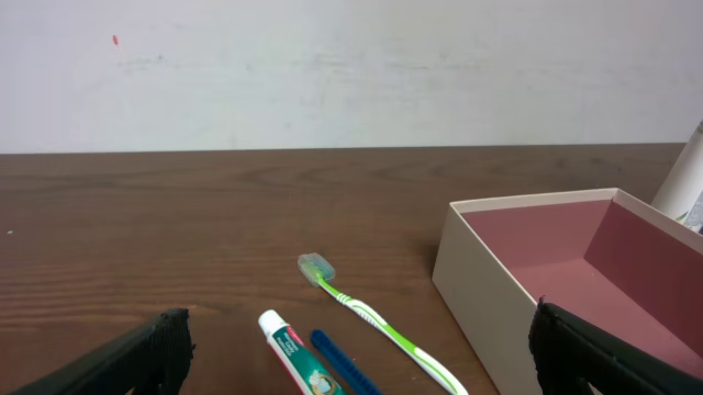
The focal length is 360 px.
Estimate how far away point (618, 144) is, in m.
0.735
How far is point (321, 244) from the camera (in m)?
0.397
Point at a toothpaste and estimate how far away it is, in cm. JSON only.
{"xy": [311, 376], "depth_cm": 24.0}
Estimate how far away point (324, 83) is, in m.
0.568
